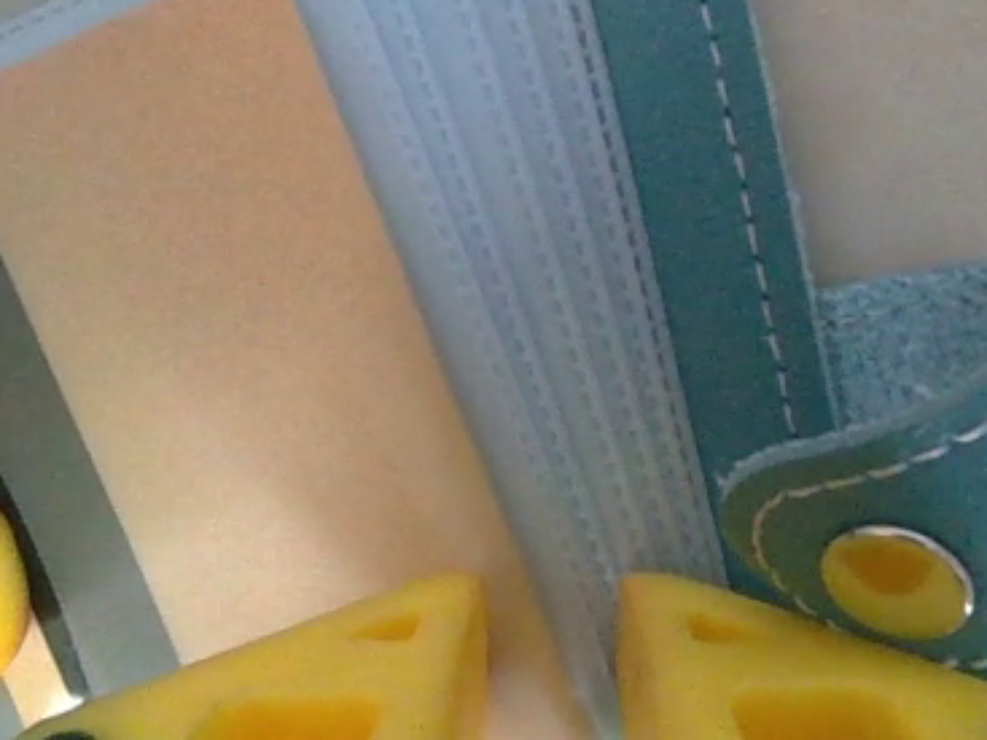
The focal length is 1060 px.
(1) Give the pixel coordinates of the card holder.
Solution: (668,92)
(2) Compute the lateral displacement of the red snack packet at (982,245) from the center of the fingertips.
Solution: I don't see any red snack packet in this image.
